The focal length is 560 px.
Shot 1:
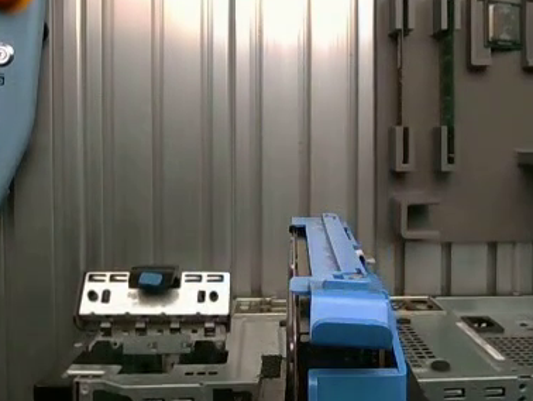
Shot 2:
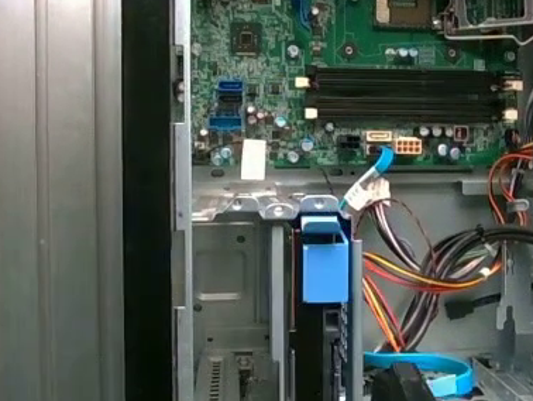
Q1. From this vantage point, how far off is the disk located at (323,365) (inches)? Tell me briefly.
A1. Roughly 10.1 in.

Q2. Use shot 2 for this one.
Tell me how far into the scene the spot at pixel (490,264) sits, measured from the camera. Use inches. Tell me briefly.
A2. Depth: 14.1 in.

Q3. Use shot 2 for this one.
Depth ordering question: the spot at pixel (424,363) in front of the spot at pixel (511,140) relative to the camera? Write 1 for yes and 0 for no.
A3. 1

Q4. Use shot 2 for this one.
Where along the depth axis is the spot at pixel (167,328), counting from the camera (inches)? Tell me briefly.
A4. Around 9.1 in.

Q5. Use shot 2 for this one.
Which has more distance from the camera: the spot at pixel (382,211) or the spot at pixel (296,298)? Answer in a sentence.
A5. The spot at pixel (382,211), it's more distant.

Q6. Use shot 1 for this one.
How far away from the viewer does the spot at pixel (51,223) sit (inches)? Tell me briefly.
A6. Roughly 17.9 in.

